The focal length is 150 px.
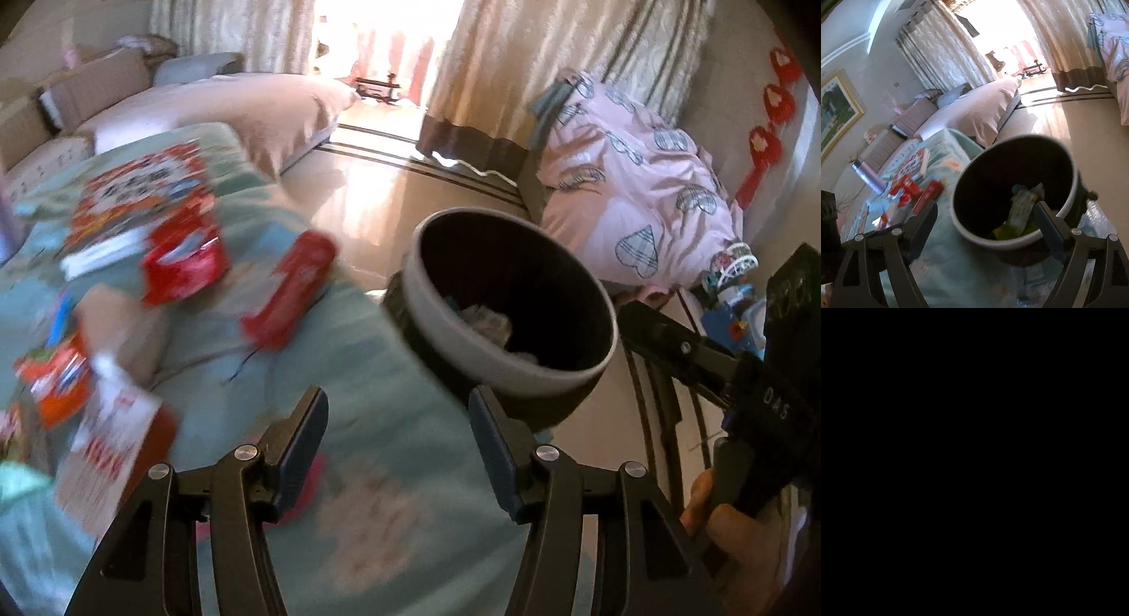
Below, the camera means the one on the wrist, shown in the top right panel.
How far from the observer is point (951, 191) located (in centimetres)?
28.9

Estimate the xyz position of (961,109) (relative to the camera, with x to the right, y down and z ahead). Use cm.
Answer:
(-11.5, -38.7, 124.2)

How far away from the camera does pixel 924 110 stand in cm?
204.6

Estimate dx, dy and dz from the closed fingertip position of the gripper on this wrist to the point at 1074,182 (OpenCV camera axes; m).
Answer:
(0.098, -0.014, 0.002)

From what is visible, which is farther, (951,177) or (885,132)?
(885,132)

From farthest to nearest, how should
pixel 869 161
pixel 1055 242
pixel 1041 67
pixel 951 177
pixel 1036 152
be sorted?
1. pixel 1041 67
2. pixel 869 161
3. pixel 951 177
4. pixel 1036 152
5. pixel 1055 242

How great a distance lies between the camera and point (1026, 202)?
9.35 inches

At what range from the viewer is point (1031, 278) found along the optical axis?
0.21m

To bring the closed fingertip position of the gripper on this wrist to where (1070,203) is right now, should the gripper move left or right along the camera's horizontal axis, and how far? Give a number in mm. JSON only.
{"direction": "right", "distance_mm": 87}

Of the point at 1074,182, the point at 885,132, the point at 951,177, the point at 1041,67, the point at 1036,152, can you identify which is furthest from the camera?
the point at 1041,67

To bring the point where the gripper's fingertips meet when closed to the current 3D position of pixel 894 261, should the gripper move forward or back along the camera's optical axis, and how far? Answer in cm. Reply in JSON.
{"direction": "back", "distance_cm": 8.0}

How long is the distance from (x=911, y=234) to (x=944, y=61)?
7.731ft

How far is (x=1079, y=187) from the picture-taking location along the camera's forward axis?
5.18 inches

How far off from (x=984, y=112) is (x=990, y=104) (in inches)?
4.84

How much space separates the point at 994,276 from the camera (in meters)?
0.14

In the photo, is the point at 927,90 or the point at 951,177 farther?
the point at 927,90

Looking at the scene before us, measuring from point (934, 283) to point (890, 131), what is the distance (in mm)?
2219

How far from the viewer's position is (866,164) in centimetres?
50.2

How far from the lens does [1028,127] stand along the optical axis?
116.4 centimetres

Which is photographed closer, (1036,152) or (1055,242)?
(1055,242)

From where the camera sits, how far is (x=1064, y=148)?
0.18 m

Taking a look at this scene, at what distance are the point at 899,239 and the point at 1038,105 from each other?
1.61 meters

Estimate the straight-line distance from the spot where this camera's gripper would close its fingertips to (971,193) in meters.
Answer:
0.14

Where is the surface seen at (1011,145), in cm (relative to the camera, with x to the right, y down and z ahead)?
(7.0, -1.6, 27.4)

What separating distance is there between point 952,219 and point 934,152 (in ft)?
1.08

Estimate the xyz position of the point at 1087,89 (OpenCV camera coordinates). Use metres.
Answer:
(1.199, -0.732, 1.125)

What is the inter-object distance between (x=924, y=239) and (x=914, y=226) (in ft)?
0.05
